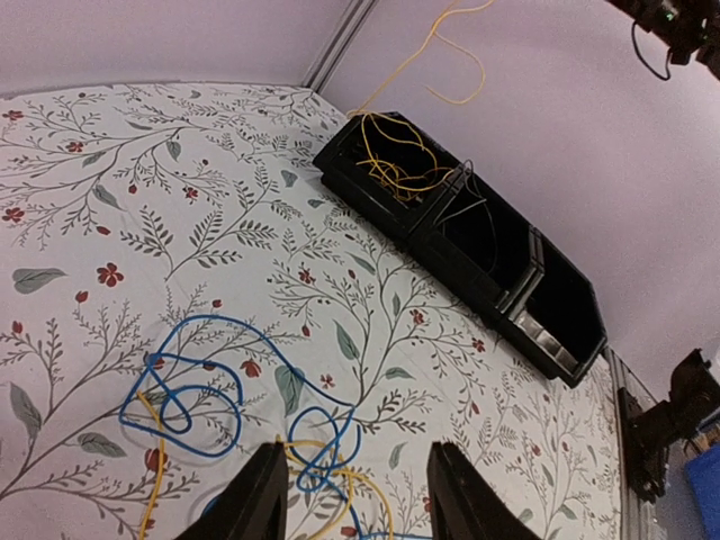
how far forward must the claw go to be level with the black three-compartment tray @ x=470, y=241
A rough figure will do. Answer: 40 cm or so.
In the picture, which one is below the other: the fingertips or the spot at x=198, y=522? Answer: The spot at x=198, y=522 appears below the fingertips in the picture.
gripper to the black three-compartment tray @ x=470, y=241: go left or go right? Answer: Right for the black three-compartment tray @ x=470, y=241.
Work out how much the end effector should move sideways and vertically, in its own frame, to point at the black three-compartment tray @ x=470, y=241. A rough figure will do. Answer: Shift 15 cm right and 10 cm down.
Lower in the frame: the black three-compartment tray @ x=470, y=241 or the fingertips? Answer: The fingertips are lower in the frame.
